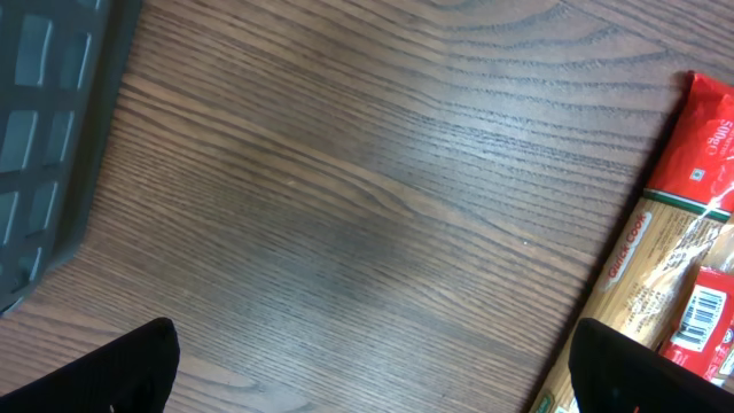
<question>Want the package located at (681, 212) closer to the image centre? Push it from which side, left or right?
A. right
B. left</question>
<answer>A</answer>
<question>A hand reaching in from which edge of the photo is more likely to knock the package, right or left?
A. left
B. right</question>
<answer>B</answer>
